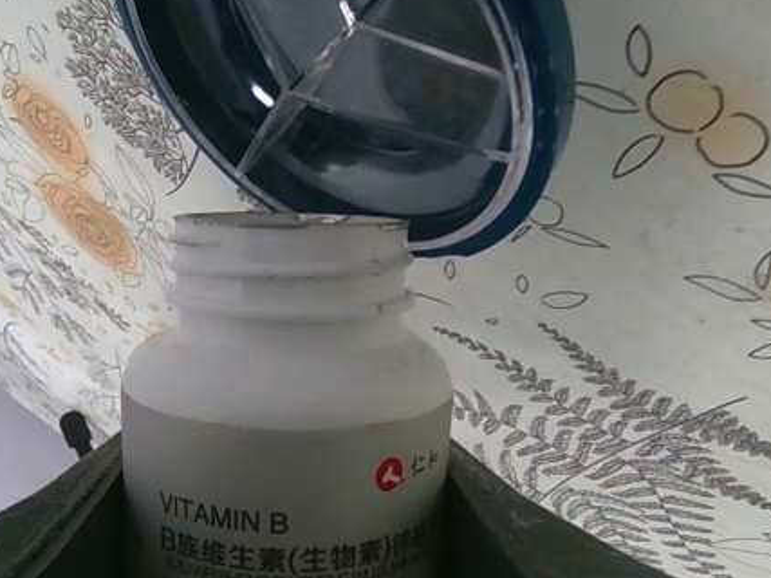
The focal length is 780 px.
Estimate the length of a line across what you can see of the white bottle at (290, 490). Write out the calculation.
Physical span ≈ 4.5 cm
Opposite edges: (127, 490), (441, 490)
Span in the image = 441 - 127 = 314 px
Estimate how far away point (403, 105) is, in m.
0.119
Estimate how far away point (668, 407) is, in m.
0.148
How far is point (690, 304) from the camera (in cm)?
12.5
